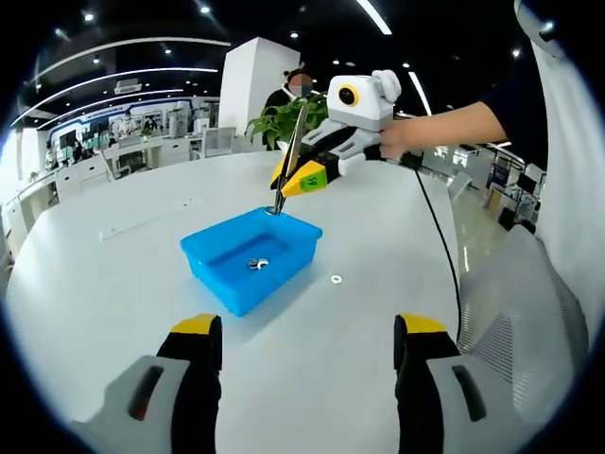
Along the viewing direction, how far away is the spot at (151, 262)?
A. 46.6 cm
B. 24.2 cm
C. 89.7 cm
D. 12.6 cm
B
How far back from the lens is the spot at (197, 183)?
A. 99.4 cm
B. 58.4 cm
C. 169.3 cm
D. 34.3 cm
B
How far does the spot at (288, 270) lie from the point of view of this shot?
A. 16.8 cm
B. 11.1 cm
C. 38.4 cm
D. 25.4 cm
D
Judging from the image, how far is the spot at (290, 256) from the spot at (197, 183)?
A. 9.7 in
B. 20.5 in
B
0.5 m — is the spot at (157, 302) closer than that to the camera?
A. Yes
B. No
A
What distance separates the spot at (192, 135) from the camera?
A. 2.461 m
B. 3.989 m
A
